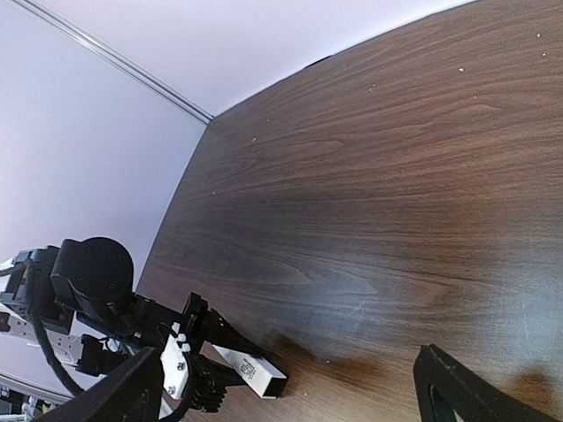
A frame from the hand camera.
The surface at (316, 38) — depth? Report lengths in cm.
54.2
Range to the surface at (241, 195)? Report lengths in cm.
53.1
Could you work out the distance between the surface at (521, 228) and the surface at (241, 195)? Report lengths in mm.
437
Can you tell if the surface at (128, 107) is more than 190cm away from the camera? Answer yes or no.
No
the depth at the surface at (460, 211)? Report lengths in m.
0.231
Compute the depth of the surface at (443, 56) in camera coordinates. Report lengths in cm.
31.8
